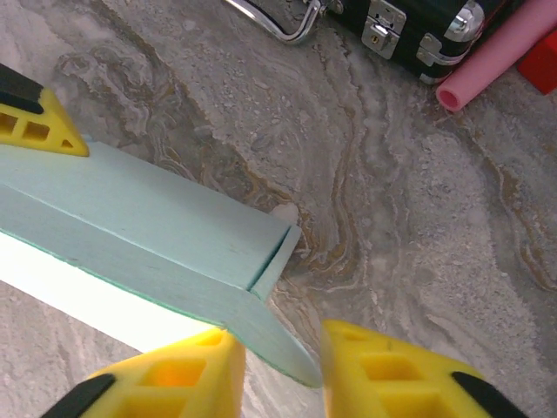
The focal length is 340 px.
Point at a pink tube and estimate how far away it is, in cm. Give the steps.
Position in the image: (534, 19)
Opposite edges: (487, 40), (511, 65)
Size in pixels = √((511 - 487)² + (65 - 40)²) = 35 px
Actual size ≈ 2.4 cm
Depth = focal length · actual size / size in pixels = 340 · 2.4 / 35 = 23.3 cm
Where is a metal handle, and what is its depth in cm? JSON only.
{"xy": [264, 21], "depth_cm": 26.2}
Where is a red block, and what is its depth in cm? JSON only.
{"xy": [538, 67], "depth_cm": 23.7}
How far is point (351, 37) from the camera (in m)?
0.266
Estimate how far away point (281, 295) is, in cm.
21.8
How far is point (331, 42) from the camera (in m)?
0.266
